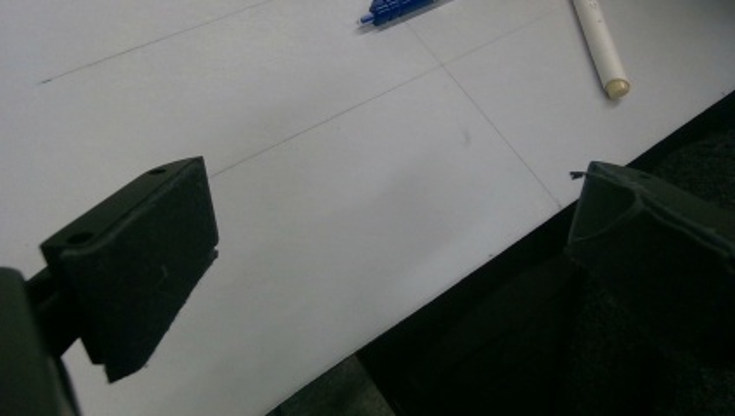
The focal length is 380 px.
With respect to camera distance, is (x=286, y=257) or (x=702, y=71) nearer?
(x=286, y=257)

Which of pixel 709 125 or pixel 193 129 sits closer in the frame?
pixel 193 129

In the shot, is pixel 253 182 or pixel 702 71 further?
pixel 702 71

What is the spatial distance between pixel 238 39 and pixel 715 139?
294 millimetres

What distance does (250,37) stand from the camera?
0.22m

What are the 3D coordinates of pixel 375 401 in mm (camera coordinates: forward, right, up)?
(159, 3, -82)

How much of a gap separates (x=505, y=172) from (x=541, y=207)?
0.03m

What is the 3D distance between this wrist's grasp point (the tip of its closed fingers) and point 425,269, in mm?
81

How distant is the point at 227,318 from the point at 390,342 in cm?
7.2

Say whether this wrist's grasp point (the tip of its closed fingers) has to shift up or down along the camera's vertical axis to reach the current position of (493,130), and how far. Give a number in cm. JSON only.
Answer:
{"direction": "up", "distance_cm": 3.9}

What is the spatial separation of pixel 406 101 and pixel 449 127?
29 millimetres

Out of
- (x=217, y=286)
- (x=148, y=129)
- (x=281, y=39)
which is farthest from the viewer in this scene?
(x=281, y=39)

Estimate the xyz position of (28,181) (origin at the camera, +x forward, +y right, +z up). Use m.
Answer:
(0.173, -0.157, 0.013)

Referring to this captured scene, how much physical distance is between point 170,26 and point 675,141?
30.7 centimetres

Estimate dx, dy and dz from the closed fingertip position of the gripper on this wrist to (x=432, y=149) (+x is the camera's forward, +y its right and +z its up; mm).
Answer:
(95, 30, 27)

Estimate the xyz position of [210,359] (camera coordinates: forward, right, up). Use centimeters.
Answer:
(15.4, -6.5, -6.2)

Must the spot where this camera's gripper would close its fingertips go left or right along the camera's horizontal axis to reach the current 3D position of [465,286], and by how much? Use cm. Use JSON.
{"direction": "right", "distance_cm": 4.2}

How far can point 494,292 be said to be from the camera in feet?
0.60

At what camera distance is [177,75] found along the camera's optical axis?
0.667ft

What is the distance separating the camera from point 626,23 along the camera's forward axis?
0.26 meters

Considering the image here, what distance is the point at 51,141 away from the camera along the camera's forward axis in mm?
182

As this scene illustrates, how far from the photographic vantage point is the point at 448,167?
200mm

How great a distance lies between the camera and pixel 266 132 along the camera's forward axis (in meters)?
0.20

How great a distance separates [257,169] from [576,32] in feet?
0.74

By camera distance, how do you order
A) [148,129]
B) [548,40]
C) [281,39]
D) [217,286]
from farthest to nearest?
[548,40] → [281,39] → [148,129] → [217,286]

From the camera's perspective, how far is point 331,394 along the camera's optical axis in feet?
0.51

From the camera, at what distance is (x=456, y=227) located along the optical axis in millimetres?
188
